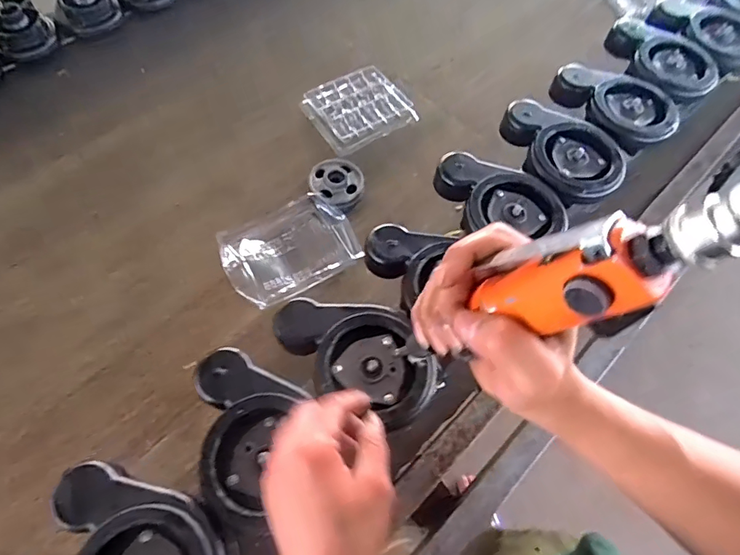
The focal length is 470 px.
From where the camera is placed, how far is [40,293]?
0.641 meters

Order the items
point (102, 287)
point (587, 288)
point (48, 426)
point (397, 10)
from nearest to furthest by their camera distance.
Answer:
point (587, 288)
point (48, 426)
point (102, 287)
point (397, 10)

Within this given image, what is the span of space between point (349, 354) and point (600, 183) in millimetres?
375

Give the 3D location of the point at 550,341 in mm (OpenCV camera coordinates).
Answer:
(94, 33, 251)

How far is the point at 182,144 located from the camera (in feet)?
2.858

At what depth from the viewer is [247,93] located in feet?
2.949

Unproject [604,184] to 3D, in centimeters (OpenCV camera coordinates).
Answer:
(28.5, -11.3, 58.3)

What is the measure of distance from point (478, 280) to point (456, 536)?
0.422 m

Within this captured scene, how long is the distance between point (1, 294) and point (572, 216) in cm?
89.3

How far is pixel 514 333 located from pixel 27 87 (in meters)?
1.031

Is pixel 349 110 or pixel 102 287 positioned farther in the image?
pixel 349 110

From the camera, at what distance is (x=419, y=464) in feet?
1.938

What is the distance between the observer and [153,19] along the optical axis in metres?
0.967

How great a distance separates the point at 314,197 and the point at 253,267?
15.1 centimetres

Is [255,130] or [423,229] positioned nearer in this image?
[423,229]

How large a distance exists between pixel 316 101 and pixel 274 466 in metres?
0.704

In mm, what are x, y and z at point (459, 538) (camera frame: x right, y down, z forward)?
(106, 308, 561)

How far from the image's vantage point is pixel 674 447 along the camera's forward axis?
0.293m

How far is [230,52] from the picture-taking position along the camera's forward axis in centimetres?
92.2

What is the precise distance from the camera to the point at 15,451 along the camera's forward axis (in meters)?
0.572

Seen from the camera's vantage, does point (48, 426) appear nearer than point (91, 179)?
Yes

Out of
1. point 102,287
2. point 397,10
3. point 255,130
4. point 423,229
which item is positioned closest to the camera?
point 102,287

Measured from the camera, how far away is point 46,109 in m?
0.846
